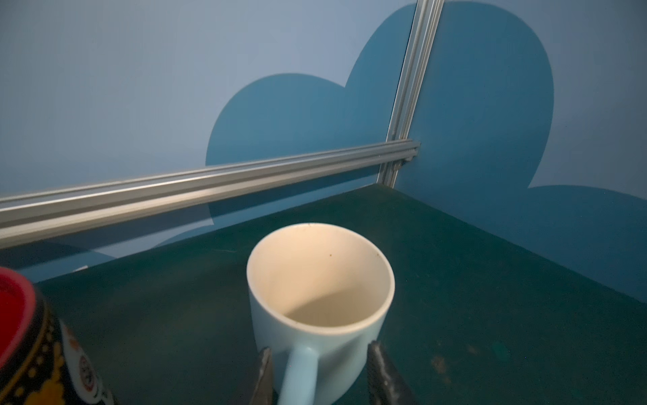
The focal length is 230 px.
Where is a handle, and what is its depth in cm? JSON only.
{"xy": [300, 380], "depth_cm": 8.1}
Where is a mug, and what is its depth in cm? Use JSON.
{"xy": [320, 276], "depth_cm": 15.9}
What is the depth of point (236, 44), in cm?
25.6
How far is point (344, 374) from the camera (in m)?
0.110
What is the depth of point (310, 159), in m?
0.344
